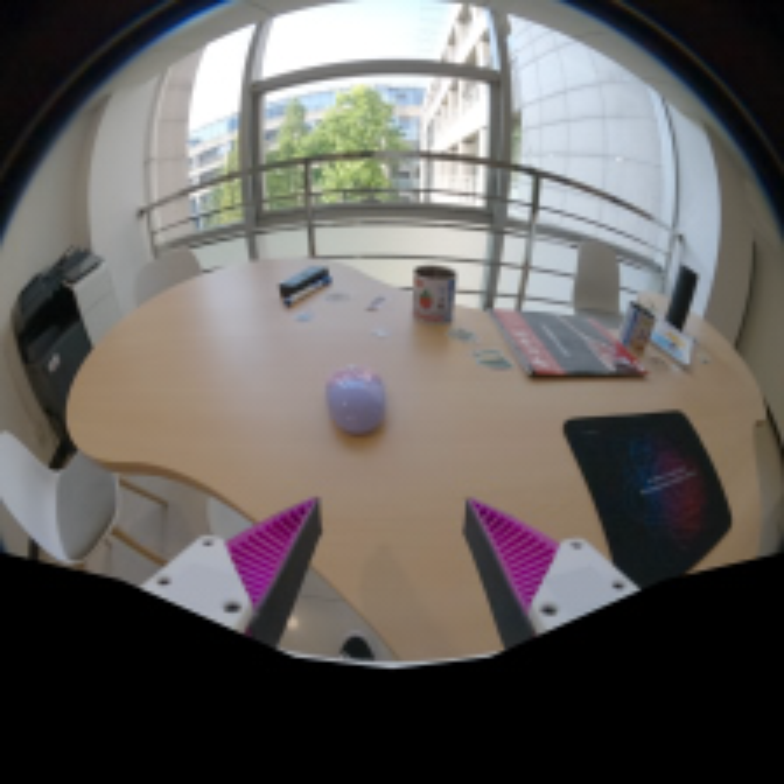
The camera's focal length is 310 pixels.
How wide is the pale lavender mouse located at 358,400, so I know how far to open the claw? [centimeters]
Somewhere near 6.3 centimeters.

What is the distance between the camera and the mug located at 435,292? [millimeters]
I'd say 470 millimeters.

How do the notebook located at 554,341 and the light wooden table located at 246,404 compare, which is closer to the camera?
The light wooden table is nearer.

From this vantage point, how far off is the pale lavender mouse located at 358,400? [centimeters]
It's 31.2 centimeters away.

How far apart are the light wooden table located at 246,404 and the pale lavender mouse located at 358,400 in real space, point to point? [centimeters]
It's about 15.3 centimeters.

